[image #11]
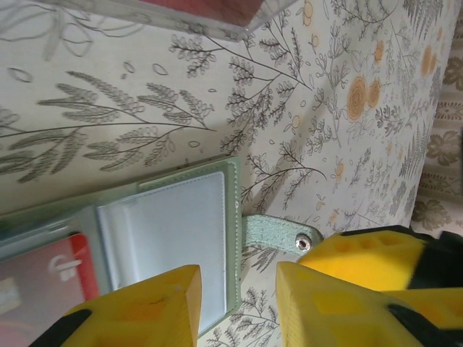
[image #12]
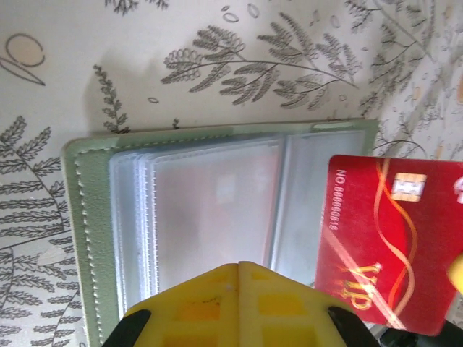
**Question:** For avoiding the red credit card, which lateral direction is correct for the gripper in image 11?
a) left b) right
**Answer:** b) right

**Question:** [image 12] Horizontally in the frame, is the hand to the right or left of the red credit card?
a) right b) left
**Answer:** b) left

